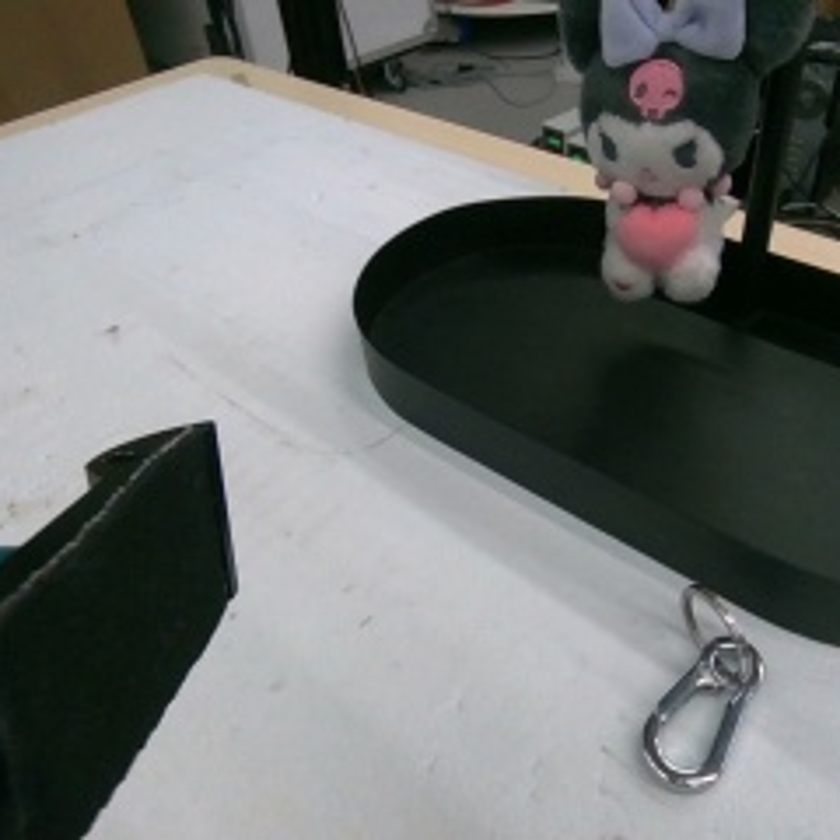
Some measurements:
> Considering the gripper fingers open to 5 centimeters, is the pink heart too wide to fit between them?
no
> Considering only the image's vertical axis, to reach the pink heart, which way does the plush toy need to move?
down
